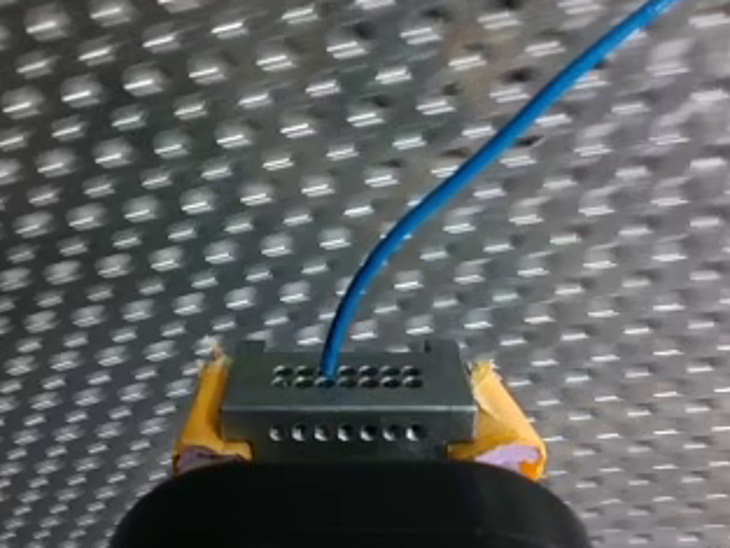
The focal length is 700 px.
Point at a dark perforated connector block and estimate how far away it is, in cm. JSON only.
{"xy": [390, 411], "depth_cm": 11.2}
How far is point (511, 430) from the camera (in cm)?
11.7
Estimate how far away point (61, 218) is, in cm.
23.3
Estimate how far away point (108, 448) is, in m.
0.30
